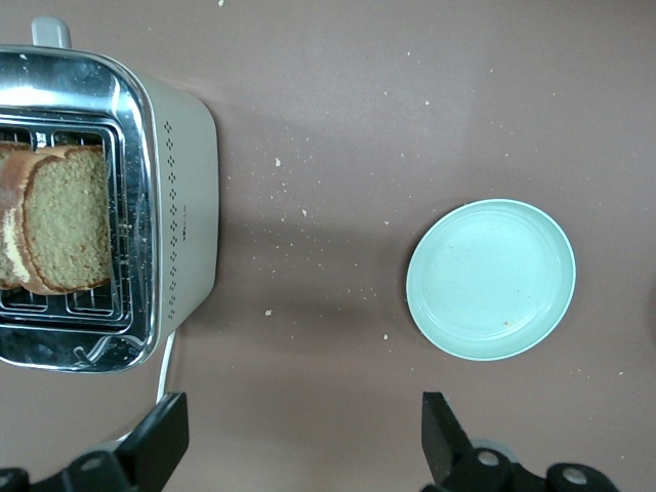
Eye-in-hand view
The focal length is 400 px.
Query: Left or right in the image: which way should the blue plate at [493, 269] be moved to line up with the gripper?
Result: Left.
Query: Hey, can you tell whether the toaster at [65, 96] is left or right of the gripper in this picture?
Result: Left.
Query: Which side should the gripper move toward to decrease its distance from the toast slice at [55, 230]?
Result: Left.
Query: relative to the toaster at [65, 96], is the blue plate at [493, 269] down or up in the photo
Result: Down.
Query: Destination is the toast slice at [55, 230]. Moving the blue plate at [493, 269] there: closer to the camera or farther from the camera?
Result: Closer.
